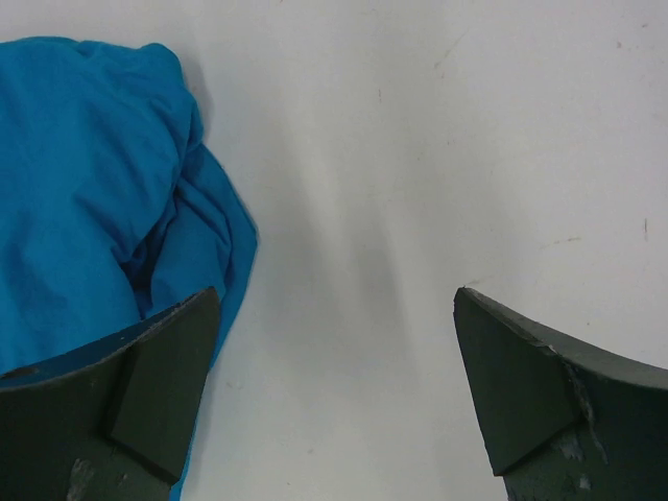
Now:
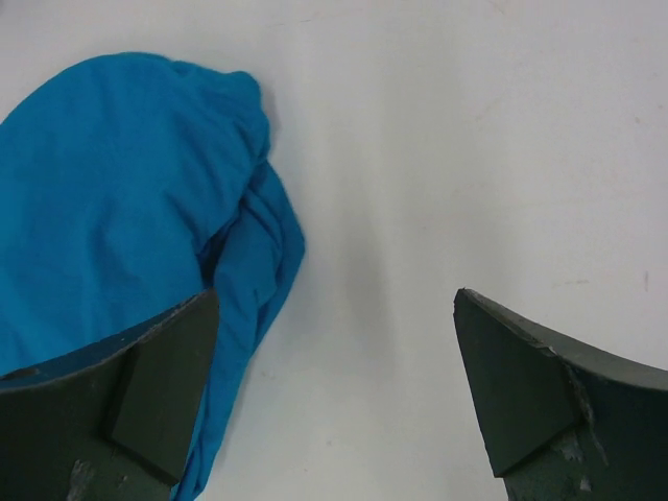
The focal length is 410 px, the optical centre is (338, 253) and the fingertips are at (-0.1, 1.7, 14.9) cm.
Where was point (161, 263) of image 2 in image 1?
[83, 278]
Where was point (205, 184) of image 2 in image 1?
[124, 180]
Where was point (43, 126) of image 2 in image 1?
out of view
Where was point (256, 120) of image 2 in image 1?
[177, 99]
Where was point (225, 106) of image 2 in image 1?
[139, 86]
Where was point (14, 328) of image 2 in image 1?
out of view
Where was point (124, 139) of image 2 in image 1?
[35, 140]
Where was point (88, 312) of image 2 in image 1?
[9, 345]
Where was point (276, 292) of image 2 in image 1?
[226, 294]
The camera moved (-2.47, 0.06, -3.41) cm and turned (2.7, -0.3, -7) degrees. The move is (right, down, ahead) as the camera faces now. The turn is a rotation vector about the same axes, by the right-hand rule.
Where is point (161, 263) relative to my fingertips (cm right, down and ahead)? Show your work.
Same point in image 1: (83, 278)
Lens distortion: small
Without the rotation = (83, 278) rotated by (-2.7, 0.3, 7) degrees = (83, 266)
Parallax in x = 83 - 161 = -78 px
Pixels from centre = 83 - 338 = -255 px
Depth = (focal length * move right - pixels from centre * move ahead) / parallax = (410 * (-2.47) - (-255) * (-3.41)) / (-78) = (-1012.7 - 869.55) / (-78) = -1882.25 / (-78) = 24.1 cm
Right of the camera = (x - centre x) * depth / focal length = (161 - 338) * 24.1 / 410 = -10.4 cm
Down from the camera = (y - centre y) * depth / focal length = (263 - 253) * 24.1 / 410 = 0.6 cm
From the fingertips = (right, down, depth) - fingertips = (-10.4, 0.6, 24.1) - (-0.1, 1.7, 14.9) = (-10.3, -1.1, 9.2) cm
Between the fingers? no
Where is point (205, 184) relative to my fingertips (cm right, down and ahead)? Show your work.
Same point in image 1: (124, 180)
Lens distortion: small
Without the rotation = (124, 180) rotated by (-2.7, 0.3, 7) degrees = (138, 175)
Parallax in x = 138 - 205 = -67 px
Pixels from centre = 138 - 338 = -200 px
Depth = (focal length * move right - pixels from centre * move ahead) / parallax = (410 * (-2.47) - (-200) * (-3.41)) / (-67) = (-1012.7 - 682) / (-67) = -1694.7 / (-67) = 25.3 cm
Right of the camera = (x - centre x) * depth / focal length = (205 - 338) * 25.3 / 410 = -8.2 cm
Down from the camera = (y - centre y) * depth / focal length = (184 - 253) * 25.3 / 410 = -4.3 cm
From the fingertips = (right, down, depth) - fingertips = (-8.2, -4.3, 25.3) - (-0.1, 1.7, 14.9) = (-8.1, -6.0, 10.4) cm
Between the fingers? no
